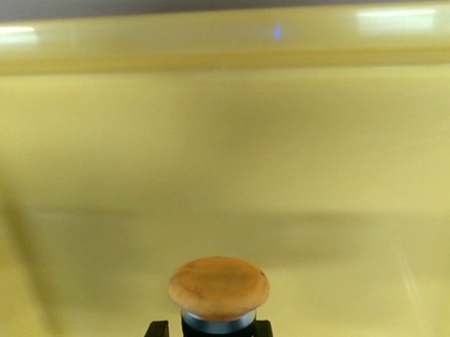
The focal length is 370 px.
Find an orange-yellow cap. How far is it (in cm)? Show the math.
Pixel: (217, 284)
Endpoints: (169, 289), (270, 289)
Apparent size = 270 - 169 = 101 px
Actual size ≈ 3.8 cm
Depth = focal length · actual size / apparent size = 370 · 3.8 / 101 = 13.9 cm
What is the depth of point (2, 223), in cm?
22.7
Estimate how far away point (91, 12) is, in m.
0.163
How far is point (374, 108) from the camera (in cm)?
16.7
